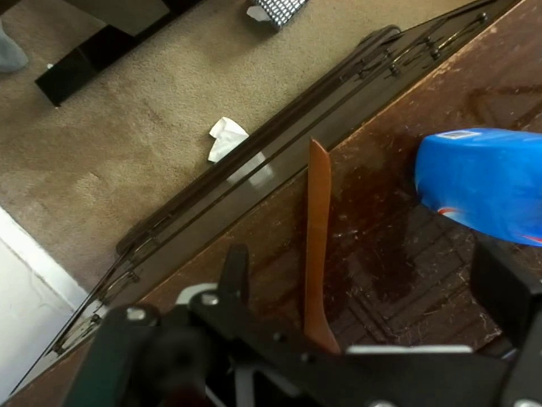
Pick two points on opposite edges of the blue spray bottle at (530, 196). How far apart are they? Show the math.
Real size ≈ 8.1 cm
Endpoints: (524, 245), (538, 133)
Apparent size = √((538 - 524)² + (245 - 133)²) = 113 px
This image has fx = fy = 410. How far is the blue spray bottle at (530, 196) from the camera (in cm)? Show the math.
Distance from the camera = focal length · real size / apparent size = 410 · 8.1 / 113 = 29.4 cm
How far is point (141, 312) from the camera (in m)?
0.108
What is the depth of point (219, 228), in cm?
44.3
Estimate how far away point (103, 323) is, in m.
0.106
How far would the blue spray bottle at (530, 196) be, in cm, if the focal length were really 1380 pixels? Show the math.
Distance from the camera = focal length · real size / apparent size = 1380 · 8.1 / 113 = 98.9 cm
